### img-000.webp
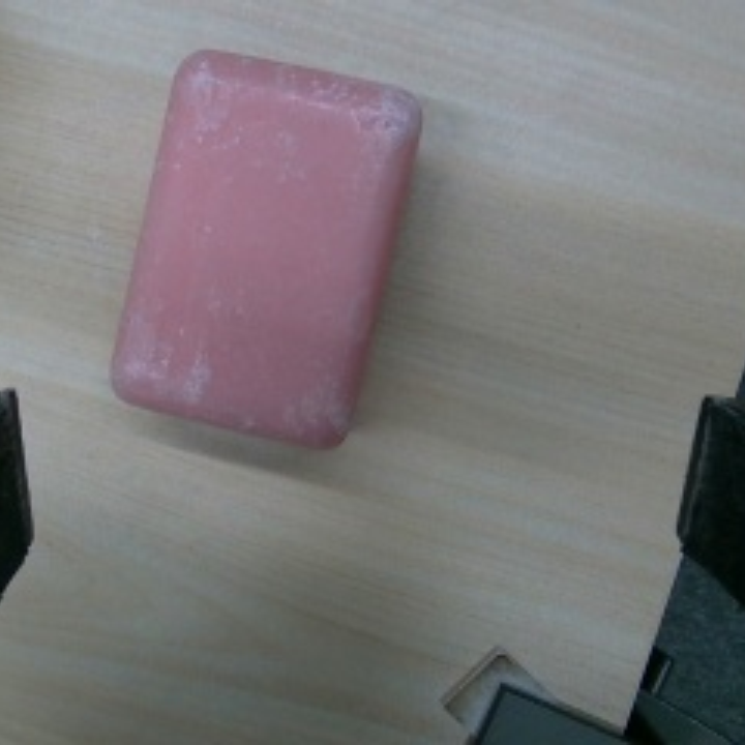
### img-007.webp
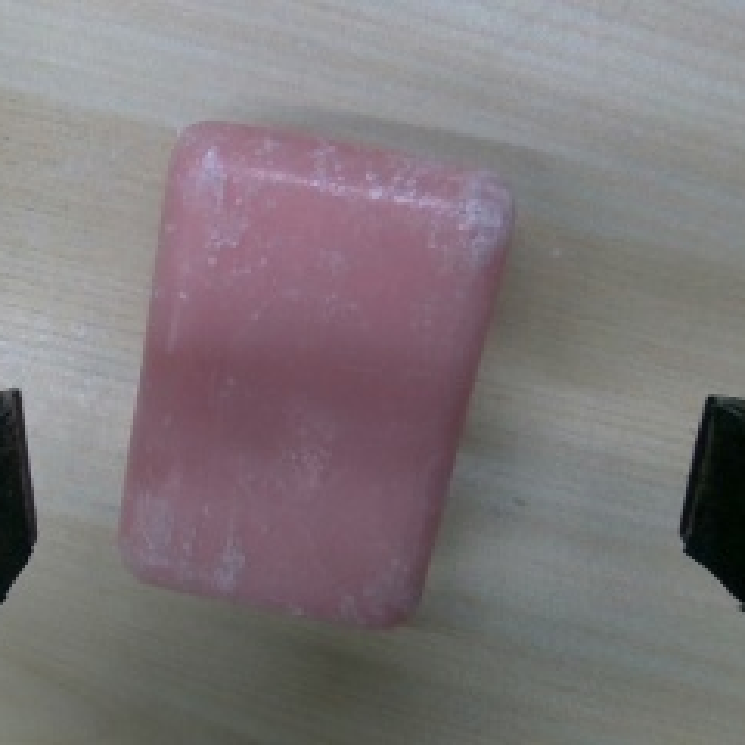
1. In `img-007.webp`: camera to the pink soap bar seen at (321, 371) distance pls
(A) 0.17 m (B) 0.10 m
(B) 0.10 m
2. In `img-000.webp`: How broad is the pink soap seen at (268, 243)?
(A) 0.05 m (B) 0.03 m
(A) 0.05 m
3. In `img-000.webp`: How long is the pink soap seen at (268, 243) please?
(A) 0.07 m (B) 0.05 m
(A) 0.07 m
